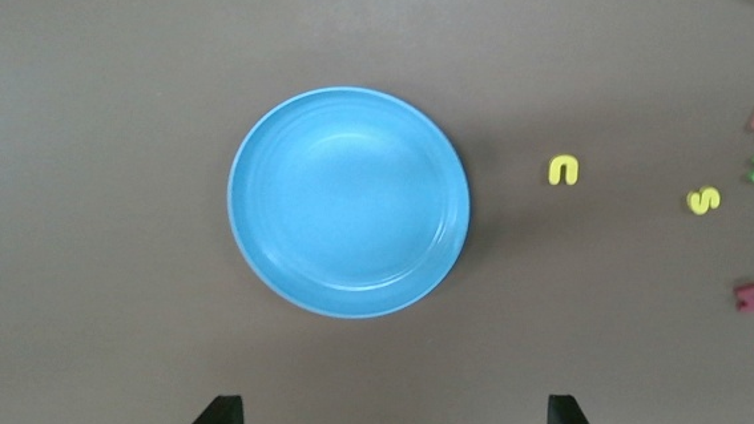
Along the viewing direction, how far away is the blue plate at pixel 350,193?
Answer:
Estimated at 43.8 cm.
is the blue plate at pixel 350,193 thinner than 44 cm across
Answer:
Yep
